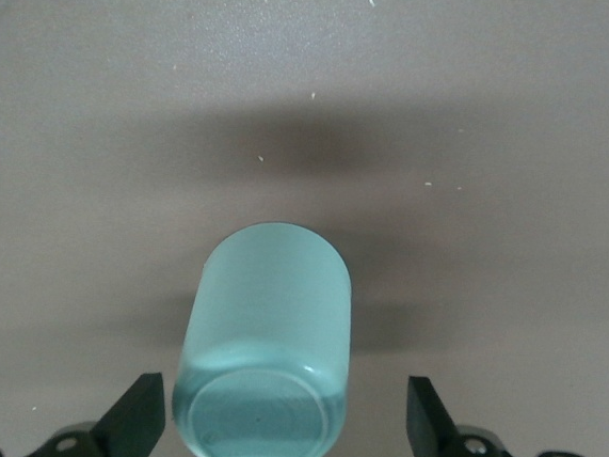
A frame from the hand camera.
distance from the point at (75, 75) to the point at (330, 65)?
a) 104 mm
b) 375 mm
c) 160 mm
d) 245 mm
a
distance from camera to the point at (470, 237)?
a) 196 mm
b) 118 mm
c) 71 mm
a
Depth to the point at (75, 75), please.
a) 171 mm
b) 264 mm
a
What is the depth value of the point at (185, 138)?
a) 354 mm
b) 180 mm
b
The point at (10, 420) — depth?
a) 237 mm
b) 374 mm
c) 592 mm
a
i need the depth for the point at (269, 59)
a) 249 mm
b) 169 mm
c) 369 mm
b
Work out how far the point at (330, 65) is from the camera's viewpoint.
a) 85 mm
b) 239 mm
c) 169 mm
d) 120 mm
c
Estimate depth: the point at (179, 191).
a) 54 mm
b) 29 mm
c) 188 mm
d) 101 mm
c
